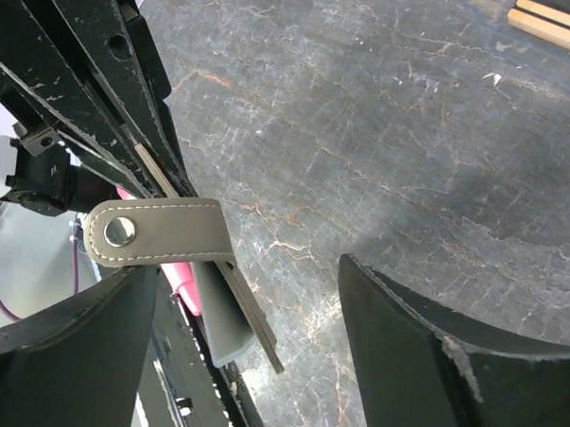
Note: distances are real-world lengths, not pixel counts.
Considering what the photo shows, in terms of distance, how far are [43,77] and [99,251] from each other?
0.066 m

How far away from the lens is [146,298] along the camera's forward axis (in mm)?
125

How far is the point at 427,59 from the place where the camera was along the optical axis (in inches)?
13.44

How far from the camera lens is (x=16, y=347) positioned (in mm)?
63

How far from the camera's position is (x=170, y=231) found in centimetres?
13.7

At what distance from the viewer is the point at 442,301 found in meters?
0.303

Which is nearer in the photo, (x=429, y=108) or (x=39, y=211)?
(x=429, y=108)

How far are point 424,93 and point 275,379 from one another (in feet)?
0.910

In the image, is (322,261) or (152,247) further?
(322,261)

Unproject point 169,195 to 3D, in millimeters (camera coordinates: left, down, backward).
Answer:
(47, -7, -161)

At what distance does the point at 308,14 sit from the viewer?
424mm

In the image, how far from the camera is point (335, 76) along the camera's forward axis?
392 mm

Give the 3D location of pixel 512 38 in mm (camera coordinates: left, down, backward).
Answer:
(-163, -126, -307)

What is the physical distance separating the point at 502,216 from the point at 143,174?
9.62 inches

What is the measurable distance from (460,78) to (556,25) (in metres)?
0.064

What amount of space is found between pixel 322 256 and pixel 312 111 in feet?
0.465

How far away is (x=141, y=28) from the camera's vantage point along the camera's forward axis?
177 millimetres

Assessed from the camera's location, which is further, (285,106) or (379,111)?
(285,106)

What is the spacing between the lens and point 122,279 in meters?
0.110

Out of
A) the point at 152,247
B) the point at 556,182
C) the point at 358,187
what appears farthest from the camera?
the point at 358,187

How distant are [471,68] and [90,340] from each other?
1.082ft

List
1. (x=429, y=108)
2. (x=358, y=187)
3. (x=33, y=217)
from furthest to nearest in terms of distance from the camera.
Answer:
1. (x=33, y=217)
2. (x=358, y=187)
3. (x=429, y=108)

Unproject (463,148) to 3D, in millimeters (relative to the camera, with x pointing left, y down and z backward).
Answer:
(-132, -48, -314)
